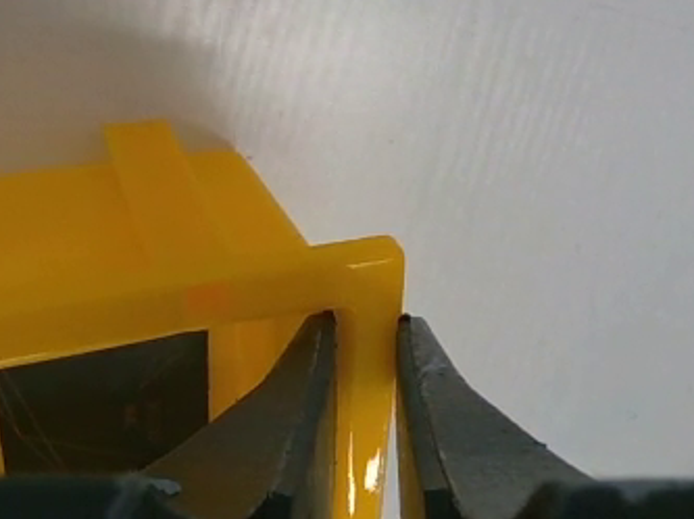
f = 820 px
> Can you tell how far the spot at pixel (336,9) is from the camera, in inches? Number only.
7.5
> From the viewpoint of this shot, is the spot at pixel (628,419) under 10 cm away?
no
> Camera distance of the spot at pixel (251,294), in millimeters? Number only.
131
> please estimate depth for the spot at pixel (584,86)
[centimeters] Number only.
23.1
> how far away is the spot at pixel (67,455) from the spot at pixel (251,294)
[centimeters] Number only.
8.9
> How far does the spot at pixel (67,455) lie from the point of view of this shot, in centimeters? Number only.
19.3
